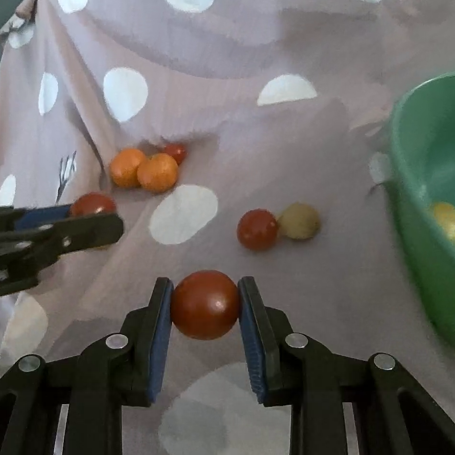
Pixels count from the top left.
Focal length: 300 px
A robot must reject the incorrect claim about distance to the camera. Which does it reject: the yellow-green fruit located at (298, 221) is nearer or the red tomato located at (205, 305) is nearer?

the yellow-green fruit is nearer

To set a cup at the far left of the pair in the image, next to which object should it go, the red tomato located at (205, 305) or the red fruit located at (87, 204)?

the red fruit

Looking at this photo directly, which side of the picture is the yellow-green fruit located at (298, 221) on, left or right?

right

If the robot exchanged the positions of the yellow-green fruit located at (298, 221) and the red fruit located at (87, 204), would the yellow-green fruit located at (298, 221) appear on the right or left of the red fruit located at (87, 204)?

left

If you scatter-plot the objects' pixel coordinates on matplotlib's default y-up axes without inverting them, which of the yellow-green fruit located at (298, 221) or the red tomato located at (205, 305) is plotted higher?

the red tomato

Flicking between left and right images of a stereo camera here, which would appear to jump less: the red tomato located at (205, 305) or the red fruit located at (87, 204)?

the red fruit

